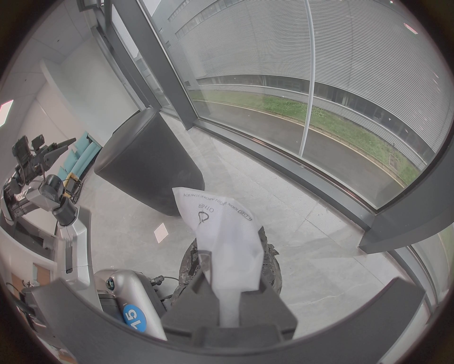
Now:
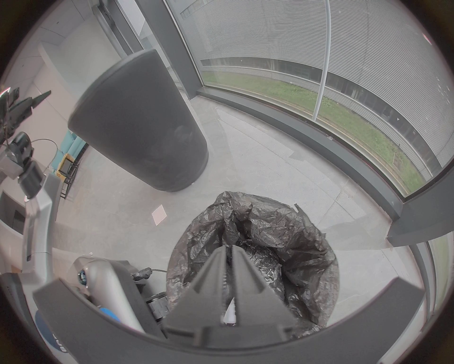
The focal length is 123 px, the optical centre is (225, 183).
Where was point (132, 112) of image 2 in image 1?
[148, 167]
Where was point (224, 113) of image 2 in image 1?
[216, 145]
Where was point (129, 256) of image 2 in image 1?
[141, 269]
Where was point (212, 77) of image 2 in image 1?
[205, 108]
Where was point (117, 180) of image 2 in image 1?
[126, 204]
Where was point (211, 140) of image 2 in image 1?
[207, 172]
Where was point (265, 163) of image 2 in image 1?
[249, 191]
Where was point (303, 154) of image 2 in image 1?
[280, 182]
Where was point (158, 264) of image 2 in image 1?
[168, 273]
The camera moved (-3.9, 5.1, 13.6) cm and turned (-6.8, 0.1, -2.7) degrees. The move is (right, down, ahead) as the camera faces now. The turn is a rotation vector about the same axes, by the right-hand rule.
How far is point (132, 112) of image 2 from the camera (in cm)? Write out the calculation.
Same point in image 1: (148, 167)
Lens distortion: too large to triangulate
Depth by eye ≈ 20.4 cm
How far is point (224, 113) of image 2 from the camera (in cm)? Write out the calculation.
Same point in image 1: (216, 145)
Lens distortion: too large to triangulate
Depth by eye ≈ 66.5 cm
